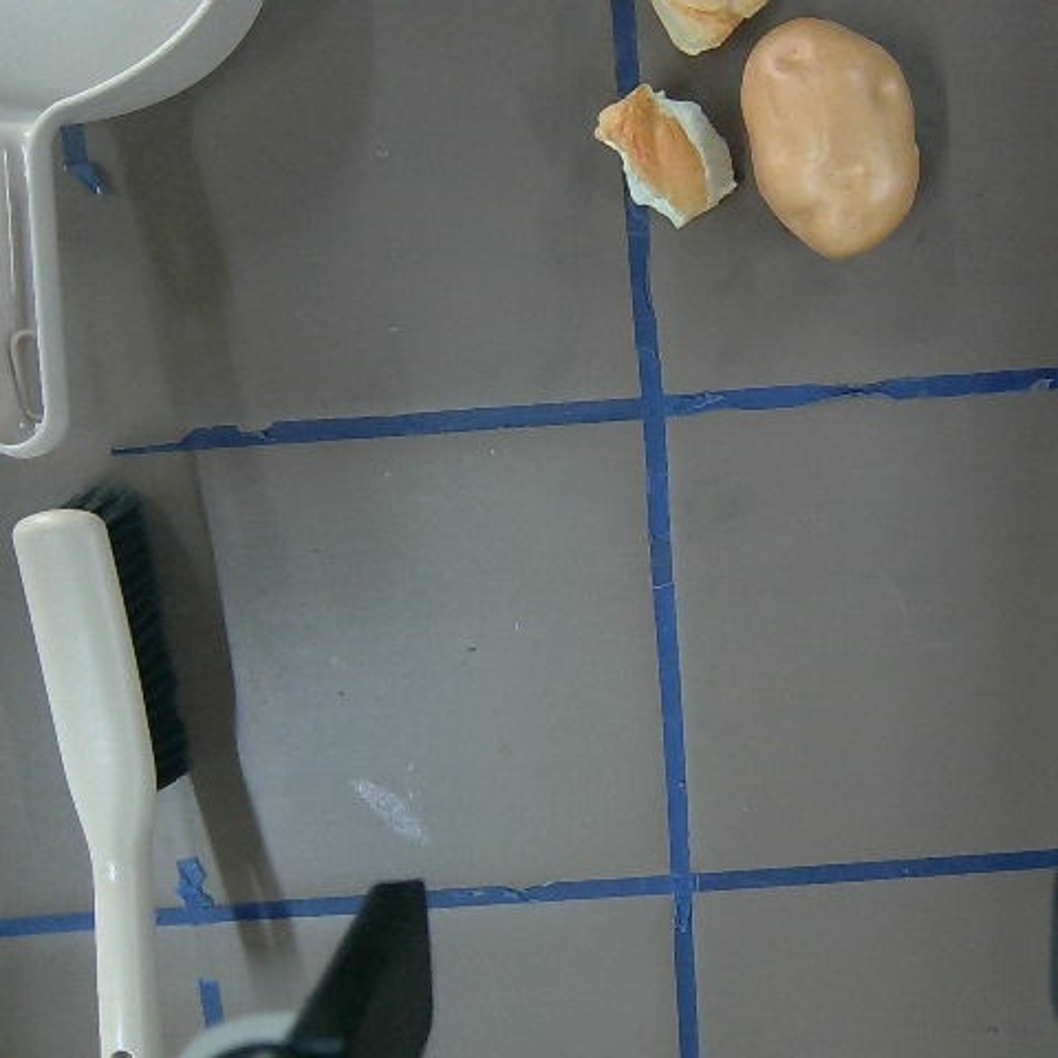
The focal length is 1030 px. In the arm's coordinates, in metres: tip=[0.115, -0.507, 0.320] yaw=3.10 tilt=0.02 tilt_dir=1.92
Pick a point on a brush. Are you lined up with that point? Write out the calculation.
Brush: pixel (82, 552)
Where the gripper would land: (679, 564)
Offset right in the image ~ -0.248 m
Offset up in the image ~ 0.020 m
Image right, in the arm's axes = (cos(yaw), sin(yaw)) = (cos(3.10), sin(3.10)) = (-0.999, 0.042)
Image up, in the arm's axes = (-sin(yaw), cos(yaw)) = (-0.042, -0.999)
Move = offset right * image right + offset up * image up = -0.248 * (-0.999, 0.042) + 0.020 * (-0.042, -0.999) = (0.247, -0.030) m
Target = tip + move = (0.115, -0.507) + (0.247, -0.030) = (0.362, -0.537) m
Distance to move = sqrt(0.247**2 + (-0.030)**2) = 0.249 m
Lined up (within 0.02 m)? 0.249 >= 0.02, so no
